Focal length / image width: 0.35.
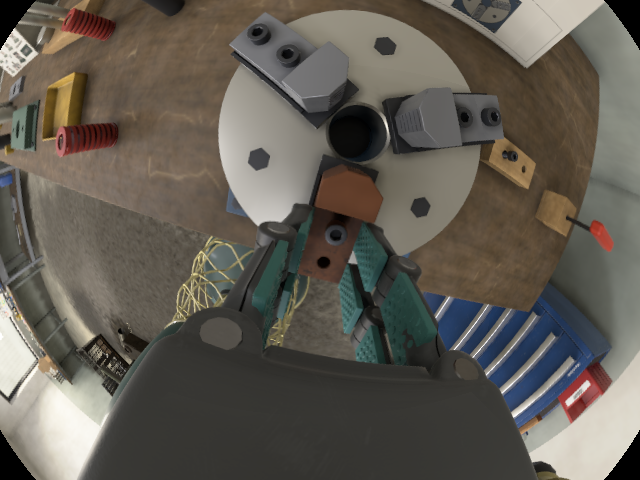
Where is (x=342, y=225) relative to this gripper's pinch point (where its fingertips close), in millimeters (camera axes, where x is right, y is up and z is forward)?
(8, 22, -1)

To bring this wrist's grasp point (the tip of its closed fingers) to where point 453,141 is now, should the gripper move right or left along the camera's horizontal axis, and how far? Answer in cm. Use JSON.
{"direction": "right", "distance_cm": 6.4}

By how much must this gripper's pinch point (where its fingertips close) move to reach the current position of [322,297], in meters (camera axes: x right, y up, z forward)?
(0.010, -0.324, 1.159)

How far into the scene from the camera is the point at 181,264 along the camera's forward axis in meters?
1.241

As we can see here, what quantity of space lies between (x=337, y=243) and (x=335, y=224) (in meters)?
0.012

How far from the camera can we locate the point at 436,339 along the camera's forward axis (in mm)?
57

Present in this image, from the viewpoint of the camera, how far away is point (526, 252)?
0.268 m

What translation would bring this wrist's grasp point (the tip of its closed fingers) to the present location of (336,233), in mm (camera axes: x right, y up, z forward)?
(5, 17, 5)

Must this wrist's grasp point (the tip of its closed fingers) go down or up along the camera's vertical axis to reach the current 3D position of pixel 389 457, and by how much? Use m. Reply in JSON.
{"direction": "down", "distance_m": 0.017}

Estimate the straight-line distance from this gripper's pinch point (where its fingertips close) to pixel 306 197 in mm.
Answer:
60

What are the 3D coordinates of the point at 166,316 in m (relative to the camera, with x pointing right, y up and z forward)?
(-1.249, -0.622, 1.454)

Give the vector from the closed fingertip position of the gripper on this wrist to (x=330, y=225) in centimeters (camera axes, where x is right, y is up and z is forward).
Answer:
(0.2, 2.2, -0.1)

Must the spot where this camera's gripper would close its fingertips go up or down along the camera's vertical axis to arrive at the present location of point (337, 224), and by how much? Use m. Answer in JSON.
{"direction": "up", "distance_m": 0.022}

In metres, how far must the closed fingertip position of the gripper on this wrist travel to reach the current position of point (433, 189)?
0.105

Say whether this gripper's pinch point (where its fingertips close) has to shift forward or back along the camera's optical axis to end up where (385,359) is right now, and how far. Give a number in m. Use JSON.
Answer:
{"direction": "back", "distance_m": 0.050}

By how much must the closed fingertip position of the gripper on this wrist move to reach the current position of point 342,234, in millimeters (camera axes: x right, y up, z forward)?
(8, 17, 0)

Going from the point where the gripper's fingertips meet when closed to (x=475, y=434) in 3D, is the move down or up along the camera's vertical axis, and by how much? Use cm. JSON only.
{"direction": "down", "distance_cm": 2.2}

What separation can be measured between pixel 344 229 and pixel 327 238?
0.011m

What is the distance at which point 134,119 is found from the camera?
0.207m

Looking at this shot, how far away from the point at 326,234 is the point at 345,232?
0.011m
